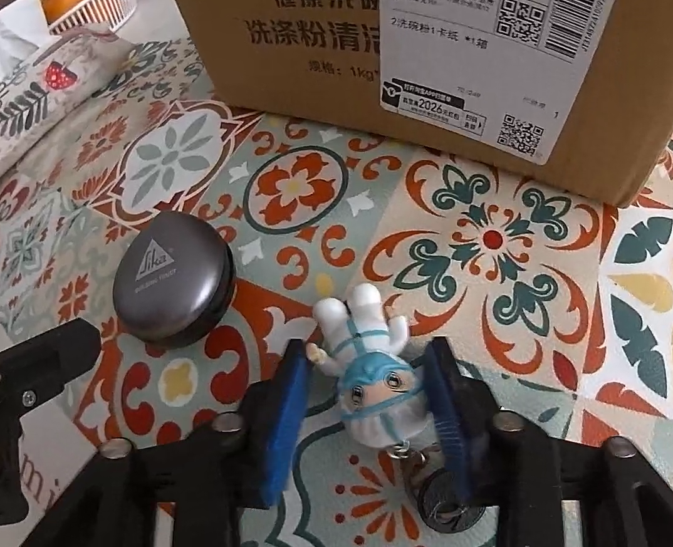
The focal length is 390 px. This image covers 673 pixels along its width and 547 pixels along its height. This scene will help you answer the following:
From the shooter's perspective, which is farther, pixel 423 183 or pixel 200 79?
pixel 200 79

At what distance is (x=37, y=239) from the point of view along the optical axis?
0.698 feet

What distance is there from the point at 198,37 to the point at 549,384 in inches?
9.05

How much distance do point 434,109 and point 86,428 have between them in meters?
0.209

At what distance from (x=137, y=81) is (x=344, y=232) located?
272mm

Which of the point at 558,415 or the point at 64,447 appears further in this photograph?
the point at 64,447

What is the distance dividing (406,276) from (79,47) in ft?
1.215

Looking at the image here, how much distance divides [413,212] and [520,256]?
0.048 meters

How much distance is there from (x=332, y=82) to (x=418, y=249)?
8.5 cm

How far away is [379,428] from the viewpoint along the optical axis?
9.9 centimetres

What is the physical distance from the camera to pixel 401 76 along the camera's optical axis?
137mm

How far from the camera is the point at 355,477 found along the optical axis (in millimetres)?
115

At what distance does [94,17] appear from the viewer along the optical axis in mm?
359

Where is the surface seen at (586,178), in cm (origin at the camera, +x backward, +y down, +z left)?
(-13.1, -3.8, -10.2)

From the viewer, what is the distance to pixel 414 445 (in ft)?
0.378

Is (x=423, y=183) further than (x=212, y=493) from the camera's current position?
Yes

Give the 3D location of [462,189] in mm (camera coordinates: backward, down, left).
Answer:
(-159, -36, -55)

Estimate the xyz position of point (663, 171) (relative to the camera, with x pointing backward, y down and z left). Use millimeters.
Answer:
(-140, -50, -167)

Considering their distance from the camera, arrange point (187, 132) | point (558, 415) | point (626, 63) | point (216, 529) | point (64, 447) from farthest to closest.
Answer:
point (187, 132)
point (64, 447)
point (558, 415)
point (626, 63)
point (216, 529)

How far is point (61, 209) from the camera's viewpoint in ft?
0.720

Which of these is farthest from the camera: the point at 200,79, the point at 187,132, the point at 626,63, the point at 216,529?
the point at 200,79

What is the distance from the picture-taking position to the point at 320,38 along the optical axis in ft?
0.456

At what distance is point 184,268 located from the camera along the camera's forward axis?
0.135 meters
